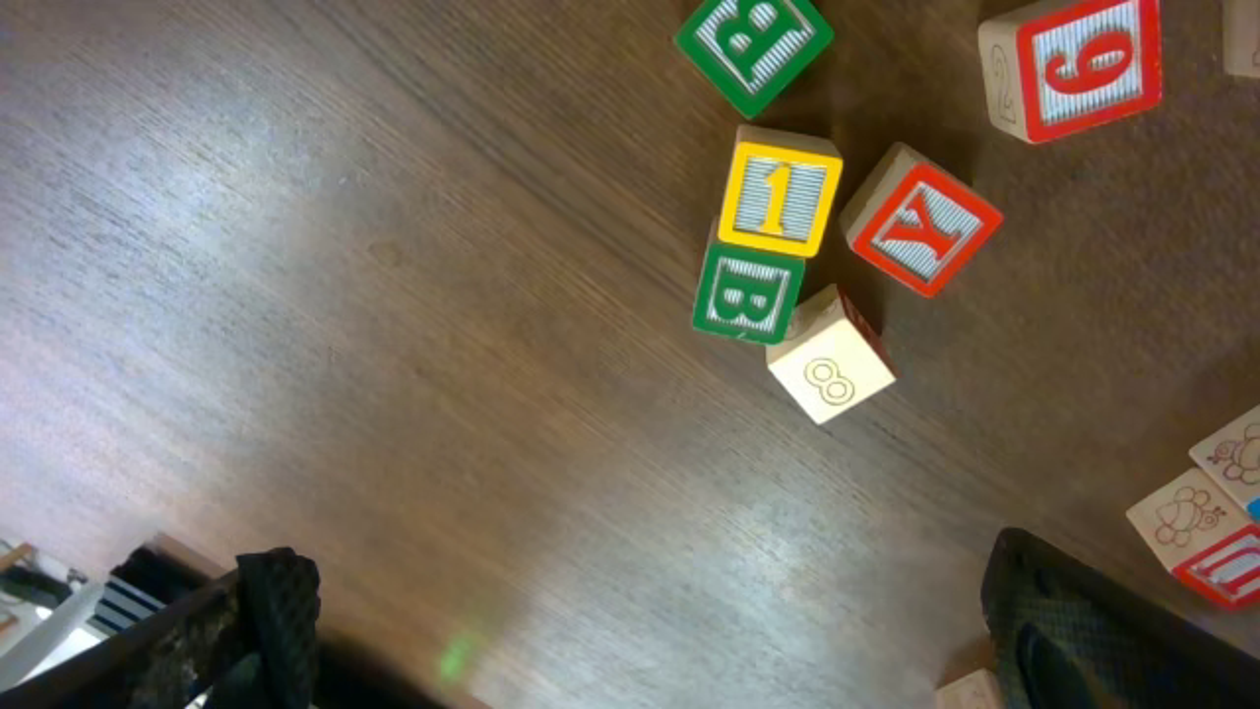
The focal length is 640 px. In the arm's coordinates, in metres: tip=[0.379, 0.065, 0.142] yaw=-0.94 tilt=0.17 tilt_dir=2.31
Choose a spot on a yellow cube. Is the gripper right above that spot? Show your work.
Yellow cube: at (784, 166)
Where the gripper would land: (692, 287)
Error right in the image ≈ 0.024 m
Error up in the image ≈ 0.040 m
Image right, in the arm's axes = (cos(yaw), sin(yaw)) = (cos(-0.94), sin(-0.94)) = (0.590, -0.808)
Image up, in the arm's axes = (-sin(yaw), cos(yaw)) = (0.808, 0.590)
Move = error right × image right + error up × image up = 0.024 × (0.590, -0.808) + 0.040 × (0.808, 0.590) = (0.046, 0.004) m
Target = tip + move = (0.379, 0.065) + (0.046, 0.004) = (0.425, 0.069) m
Length of the move = √(0.046² + 0.004²) = 0.046 m
Lined up (within 0.02 m)? 0.046 ≥ 0.02, so no
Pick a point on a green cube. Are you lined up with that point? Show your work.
Green cube: at (751, 282)
Where the gripper would land: (692, 287)
Error right in the image ≈ 0.019 m
Error up in the image ≈ 0.004 m
Image right, in the arm's axes = (cos(yaw), sin(yaw)) = (cos(-0.94), sin(-0.94)) = (0.590, -0.808)
Image up, in the arm's axes = (-sin(yaw), cos(yaw)) = (0.808, 0.590)
Move = error right × image right + error up × image up = 0.019 × (0.590, -0.808) + 0.004 × (0.808, 0.590) = (0.014, -0.013) m
Target = tip + move = (0.379, 0.065) + (0.014, -0.013) = (0.393, 0.052) m
Length of the move = √(0.014² + (-0.013)²) = 0.019 m
Lined up (within 0.02 m)? 0.019 < 0.02, so yes
